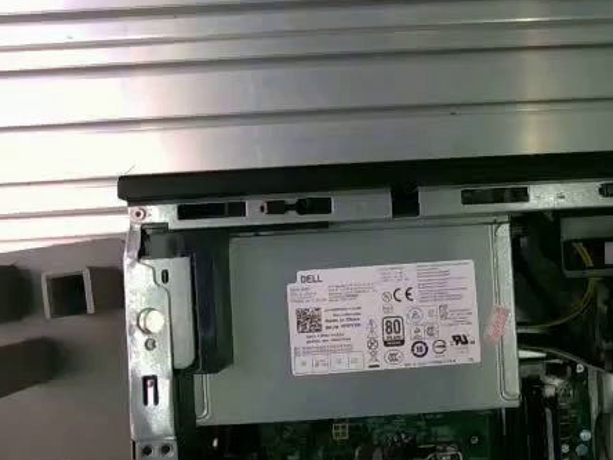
Between the spot at pixel (x=275, y=441) and the spot at pixel (x=436, y=176), the nearer to the camera turns out to be the spot at pixel (x=436, y=176).
Between the spot at pixel (x=605, y=129) and the spot at pixel (x=240, y=340), the nearer to the camera turns out to be the spot at pixel (x=240, y=340).
Between the spot at pixel (x=78, y=173) and the spot at pixel (x=206, y=361), the nearer to the camera turns out to be the spot at pixel (x=206, y=361).
